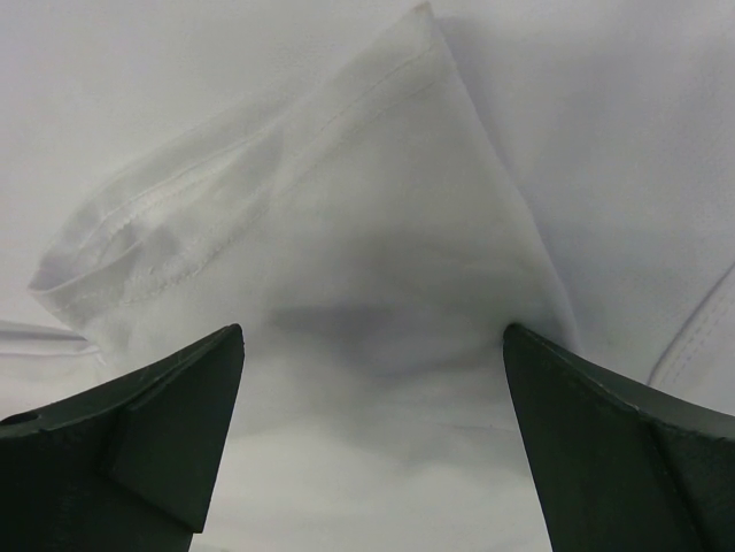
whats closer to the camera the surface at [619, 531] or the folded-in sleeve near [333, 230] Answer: the surface at [619, 531]
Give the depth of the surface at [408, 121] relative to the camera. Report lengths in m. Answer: 0.130 m
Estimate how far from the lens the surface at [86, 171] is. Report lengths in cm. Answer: 15.8 cm
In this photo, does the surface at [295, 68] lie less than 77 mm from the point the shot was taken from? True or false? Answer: false
